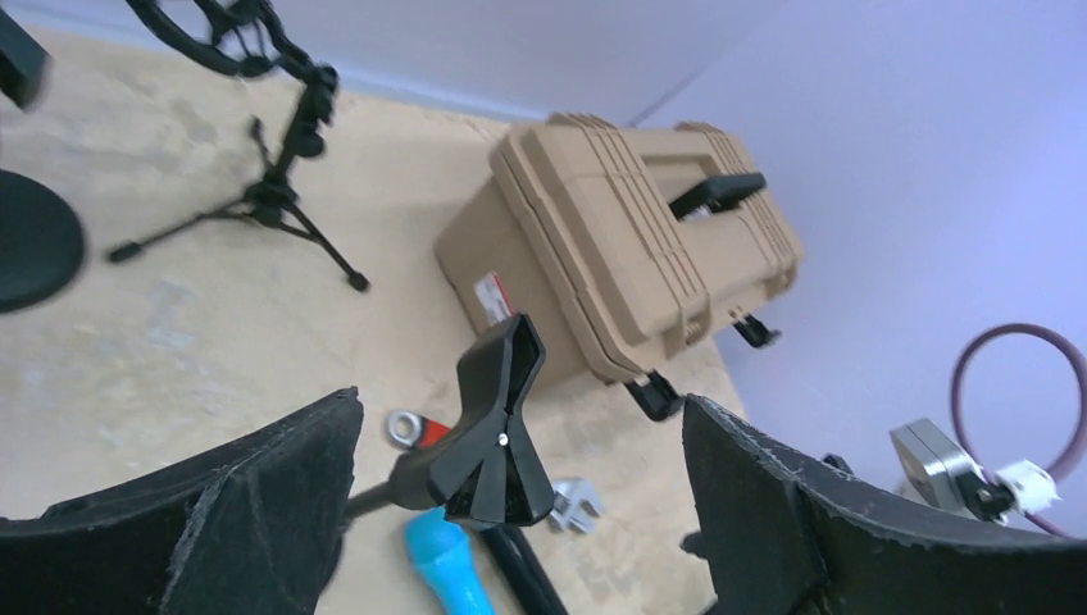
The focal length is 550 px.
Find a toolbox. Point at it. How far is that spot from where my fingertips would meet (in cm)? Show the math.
Where the fingertips would meet: pixel (522, 403), depth ≈ 14.8 cm
Toolbox: pixel (621, 236), depth ≈ 47.5 cm
Ahead = object depth - fingertip depth = 47.5 - 14.8 = 32.7 cm
Right of the fingertips ≈ 6.7 cm
Down from the fingertips ≈ -9.0 cm
Distance = √(ahead² + right² + down²) = √(32.7² + 6.7² + (-9.0)²) = 34.6 cm
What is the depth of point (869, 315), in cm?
79.5
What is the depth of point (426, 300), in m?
0.583
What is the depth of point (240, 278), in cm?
47.0
